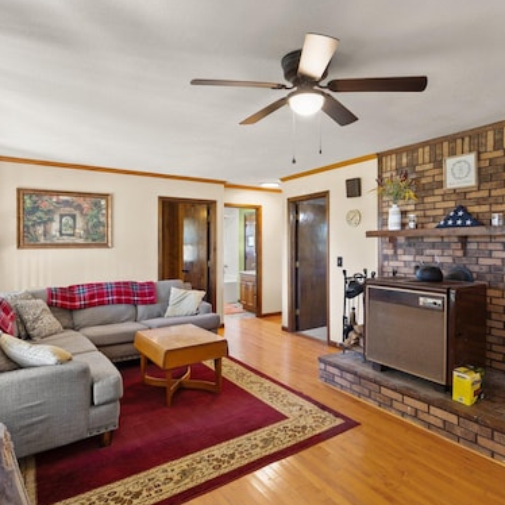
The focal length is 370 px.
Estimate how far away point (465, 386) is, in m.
2.648
